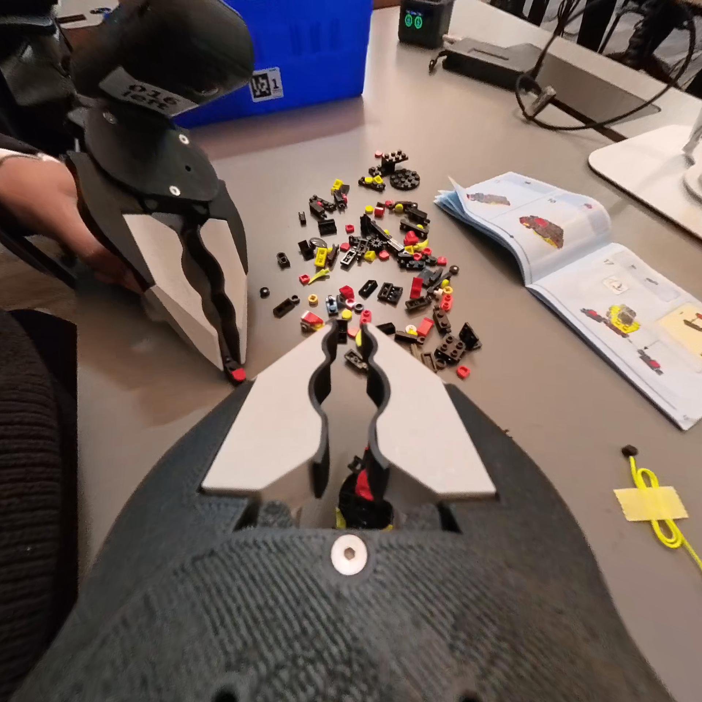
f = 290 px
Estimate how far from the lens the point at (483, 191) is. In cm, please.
29.5cm
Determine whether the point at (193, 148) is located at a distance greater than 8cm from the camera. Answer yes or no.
yes
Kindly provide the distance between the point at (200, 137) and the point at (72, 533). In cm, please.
41.9cm
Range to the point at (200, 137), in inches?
14.4in
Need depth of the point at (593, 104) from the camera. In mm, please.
389mm
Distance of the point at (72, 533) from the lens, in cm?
16.7cm
